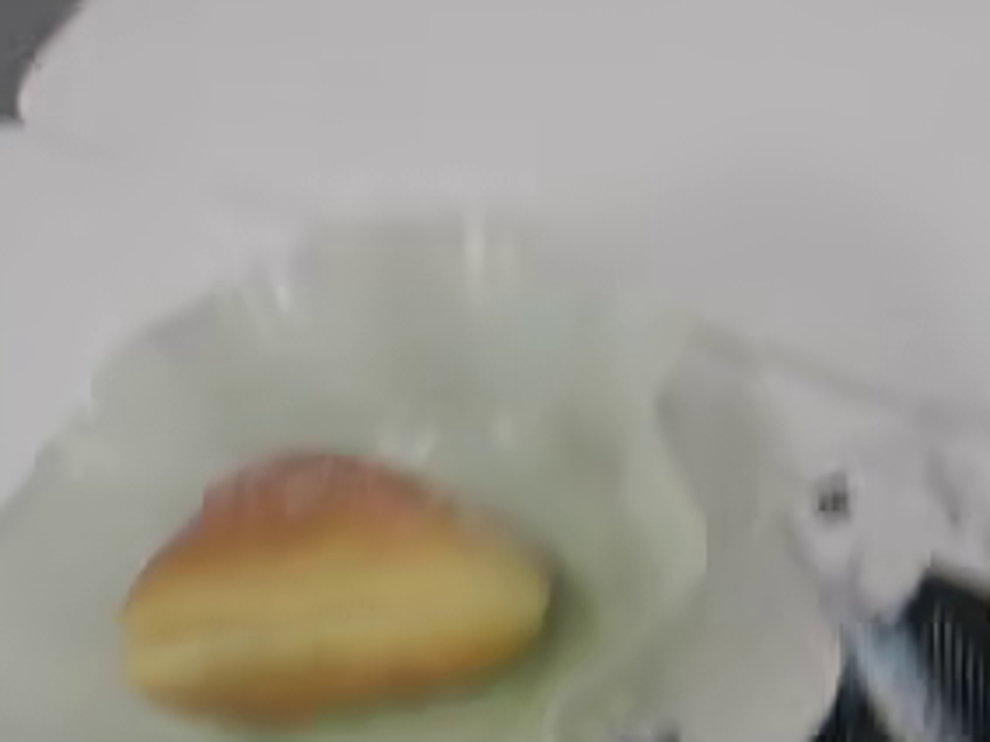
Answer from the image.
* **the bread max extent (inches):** 3.9
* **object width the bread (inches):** 2.4
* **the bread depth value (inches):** 15.6
